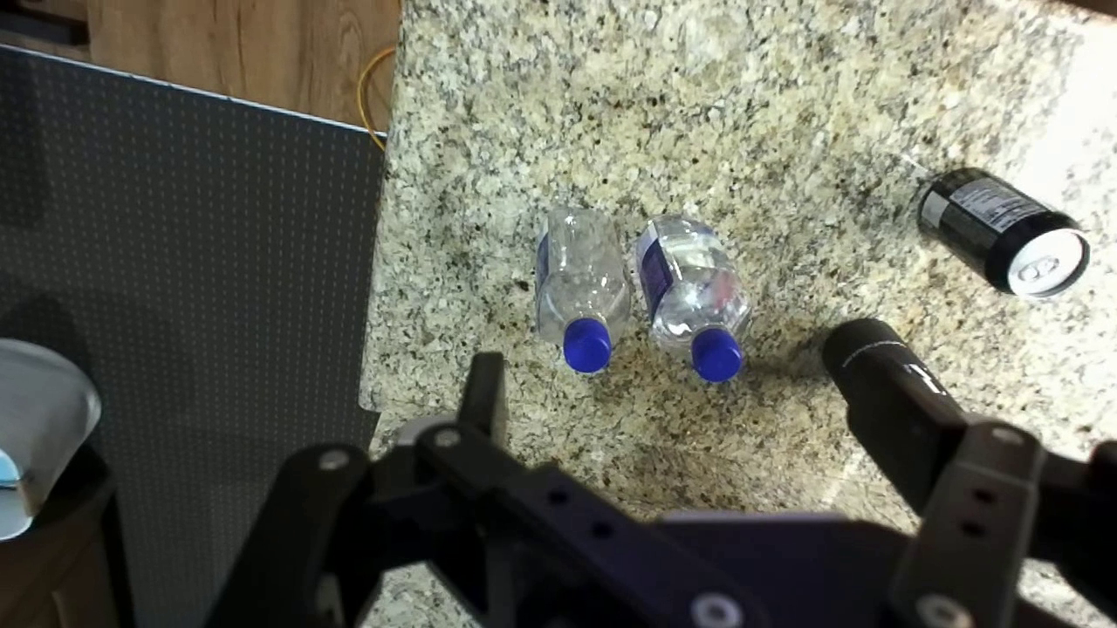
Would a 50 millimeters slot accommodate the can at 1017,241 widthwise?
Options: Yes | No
No
